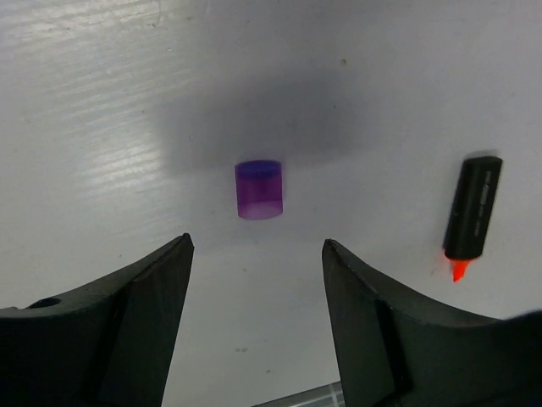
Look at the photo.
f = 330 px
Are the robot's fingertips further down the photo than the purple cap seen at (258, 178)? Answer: yes
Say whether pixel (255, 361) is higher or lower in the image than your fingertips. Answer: lower
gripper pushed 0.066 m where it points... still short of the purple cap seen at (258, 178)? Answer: no
